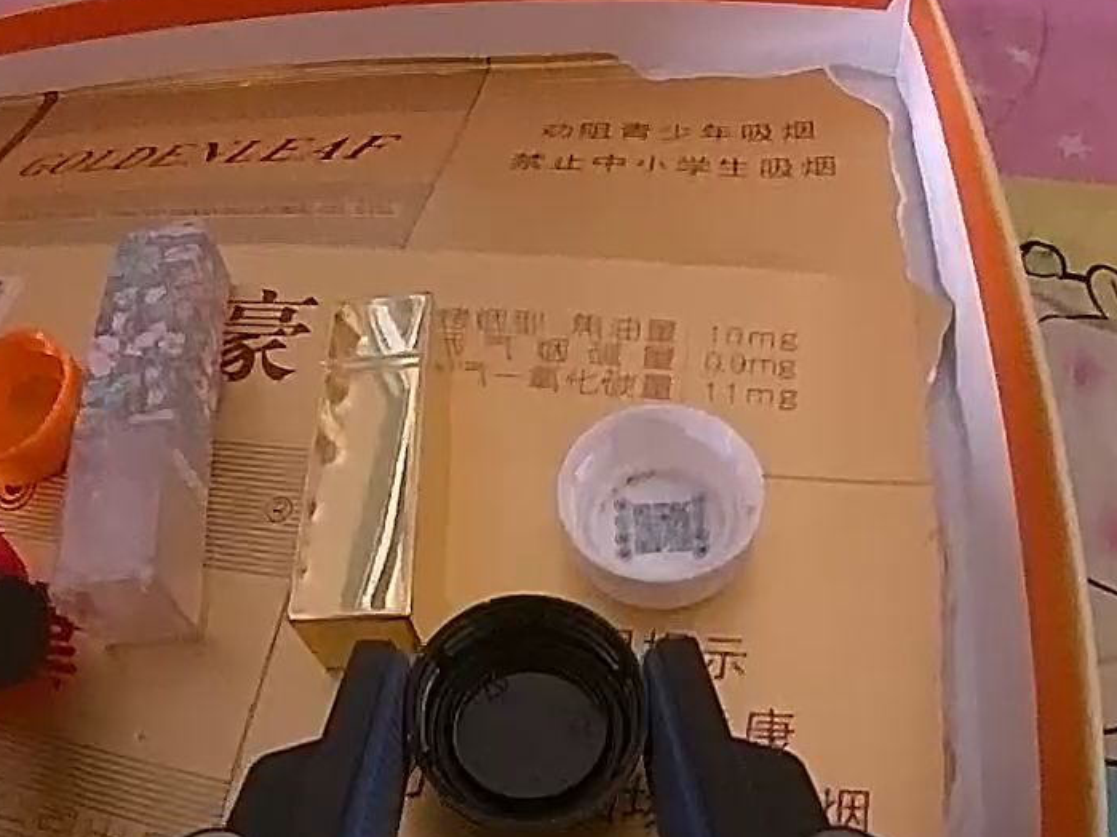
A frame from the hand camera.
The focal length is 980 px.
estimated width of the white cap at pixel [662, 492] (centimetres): 3.0
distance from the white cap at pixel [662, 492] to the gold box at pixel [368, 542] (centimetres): 4.4
